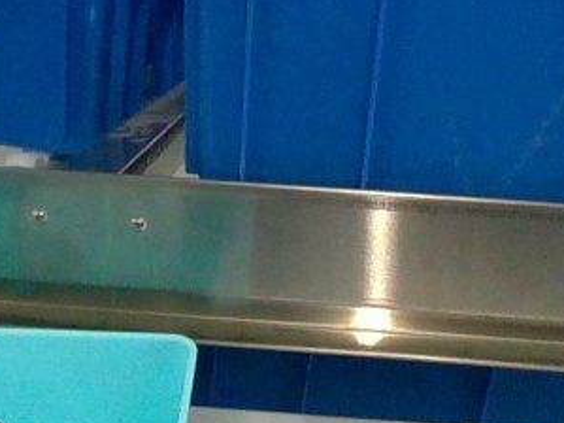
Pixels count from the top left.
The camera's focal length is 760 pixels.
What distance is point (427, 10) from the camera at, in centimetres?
39 cm
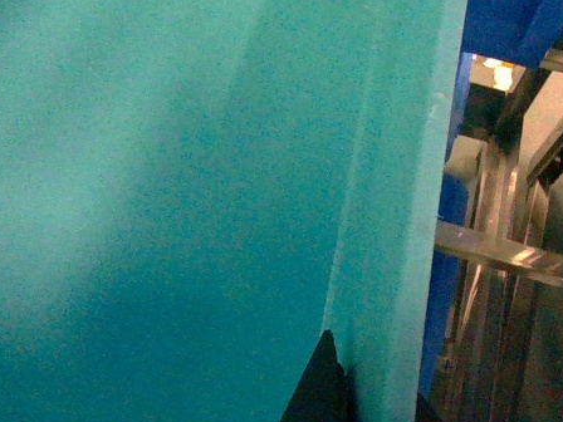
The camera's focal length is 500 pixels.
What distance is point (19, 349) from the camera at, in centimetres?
17 cm
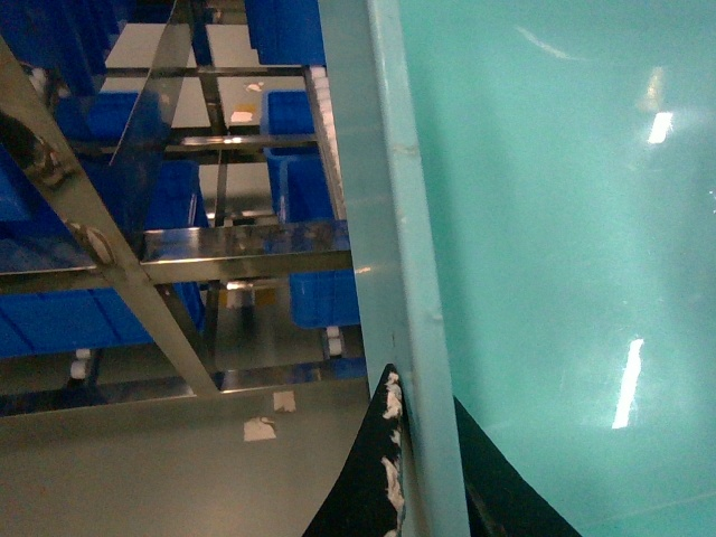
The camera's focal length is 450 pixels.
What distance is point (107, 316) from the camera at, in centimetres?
70 cm
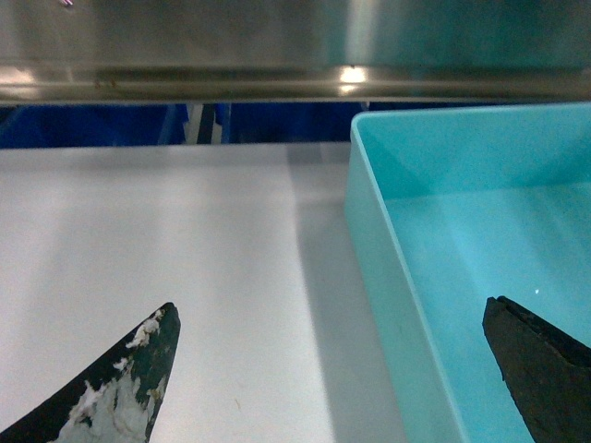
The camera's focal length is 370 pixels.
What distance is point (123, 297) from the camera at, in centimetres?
30 cm
